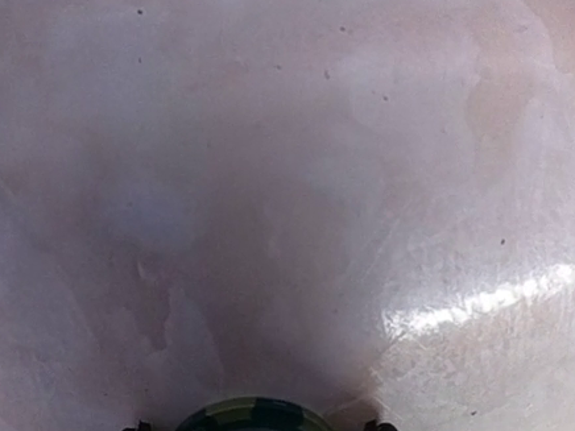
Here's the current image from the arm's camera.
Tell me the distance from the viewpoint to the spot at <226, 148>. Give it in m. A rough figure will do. 0.08 m
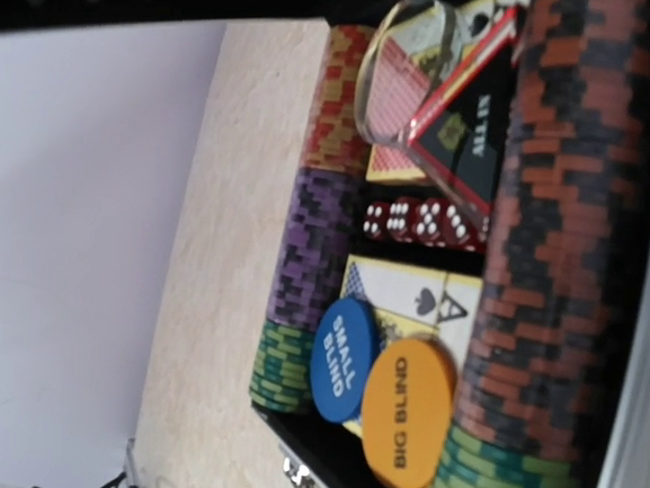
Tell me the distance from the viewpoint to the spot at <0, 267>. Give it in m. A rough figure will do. 0.69 m
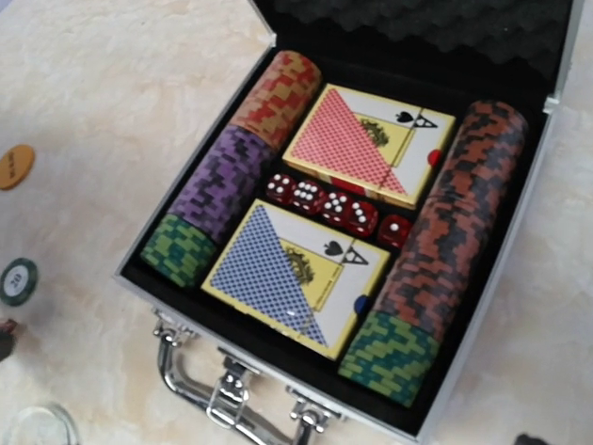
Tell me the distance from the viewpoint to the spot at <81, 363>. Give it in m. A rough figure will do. 0.30 m
